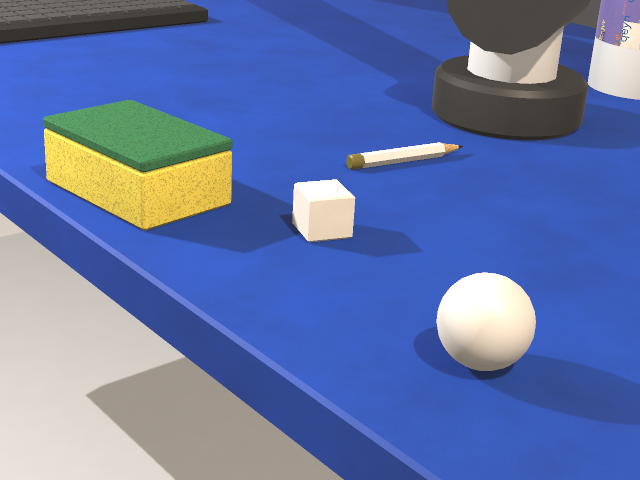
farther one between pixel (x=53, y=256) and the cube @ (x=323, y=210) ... Pixel (x=53, y=256)
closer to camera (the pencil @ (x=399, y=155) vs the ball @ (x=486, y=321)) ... The ball
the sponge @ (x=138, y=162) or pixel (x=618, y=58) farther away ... Pixel (x=618, y=58)
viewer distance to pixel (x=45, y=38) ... 89 centimetres
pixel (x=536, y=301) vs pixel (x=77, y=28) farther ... Pixel (x=77, y=28)
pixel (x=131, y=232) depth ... 52 centimetres
